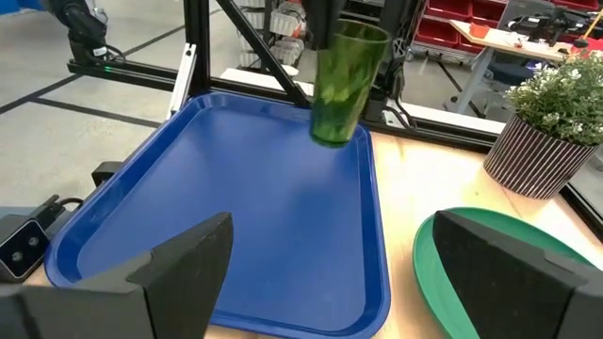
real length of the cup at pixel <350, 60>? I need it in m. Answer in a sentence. The maximum extent of the cup at pixel <350, 60> is roughly 0.170m.
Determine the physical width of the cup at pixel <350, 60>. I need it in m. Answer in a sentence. The span of the cup at pixel <350, 60> from edge to edge is 0.070m.
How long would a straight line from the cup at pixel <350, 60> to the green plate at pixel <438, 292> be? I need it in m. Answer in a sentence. A straight line from the cup at pixel <350, 60> to the green plate at pixel <438, 292> would be 0.285m long.
